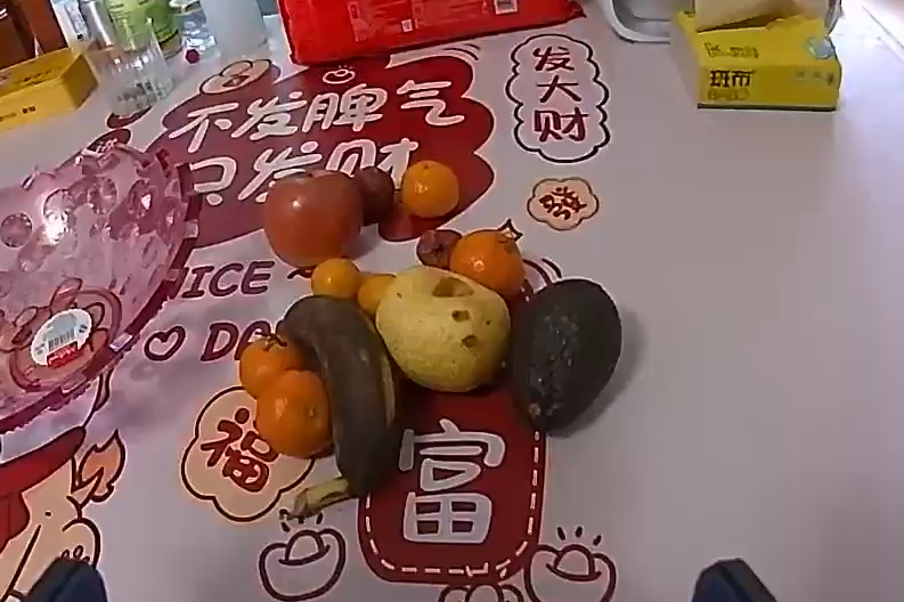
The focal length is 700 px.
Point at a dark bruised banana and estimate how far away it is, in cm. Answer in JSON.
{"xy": [330, 330], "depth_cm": 36.6}
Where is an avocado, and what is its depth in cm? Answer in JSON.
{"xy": [564, 340], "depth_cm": 33.5}
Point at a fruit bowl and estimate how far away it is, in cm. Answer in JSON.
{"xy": [39, 293], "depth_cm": 50.5}
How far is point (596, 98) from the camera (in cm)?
54.5
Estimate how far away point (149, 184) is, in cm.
47.8
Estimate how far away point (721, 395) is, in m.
0.352
